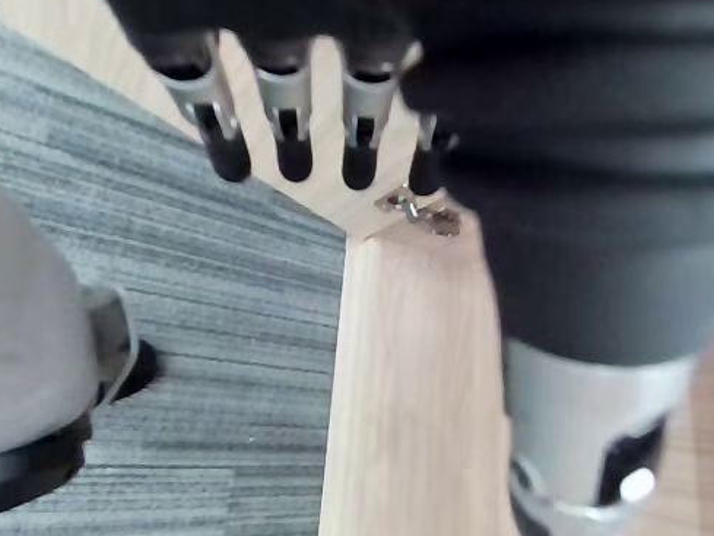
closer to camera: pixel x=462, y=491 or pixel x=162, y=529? pixel x=162, y=529
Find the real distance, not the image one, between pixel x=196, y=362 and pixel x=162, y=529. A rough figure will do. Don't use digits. seventeen centimetres
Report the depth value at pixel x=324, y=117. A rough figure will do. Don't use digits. thirty-nine centimetres
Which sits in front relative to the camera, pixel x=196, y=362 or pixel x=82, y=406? pixel x=82, y=406
